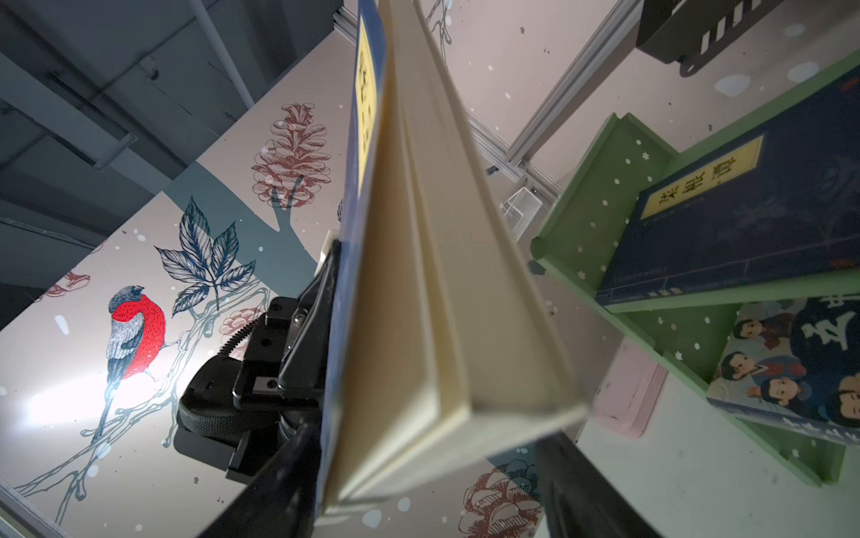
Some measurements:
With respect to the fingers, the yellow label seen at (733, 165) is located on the right.
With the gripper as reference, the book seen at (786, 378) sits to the right.
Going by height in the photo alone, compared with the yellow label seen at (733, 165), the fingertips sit lower.
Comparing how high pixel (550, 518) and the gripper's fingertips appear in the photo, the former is lower.
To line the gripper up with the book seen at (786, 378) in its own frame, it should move 28.5 cm right and 9.5 cm down.
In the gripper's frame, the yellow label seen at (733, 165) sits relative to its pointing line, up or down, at 4.8 cm up.
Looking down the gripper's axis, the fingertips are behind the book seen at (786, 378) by 11.1 cm.
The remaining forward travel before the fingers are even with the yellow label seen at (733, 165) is 16.7 cm.
